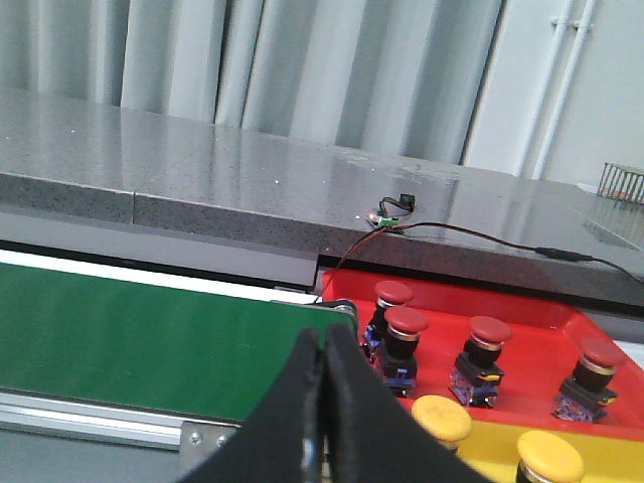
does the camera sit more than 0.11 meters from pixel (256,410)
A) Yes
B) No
B)
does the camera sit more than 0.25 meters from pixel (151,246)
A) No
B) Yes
B)
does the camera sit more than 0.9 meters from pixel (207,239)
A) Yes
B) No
B)
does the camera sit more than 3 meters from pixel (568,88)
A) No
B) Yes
A)
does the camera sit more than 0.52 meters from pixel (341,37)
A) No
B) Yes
B)
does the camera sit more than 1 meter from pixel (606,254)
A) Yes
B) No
B)
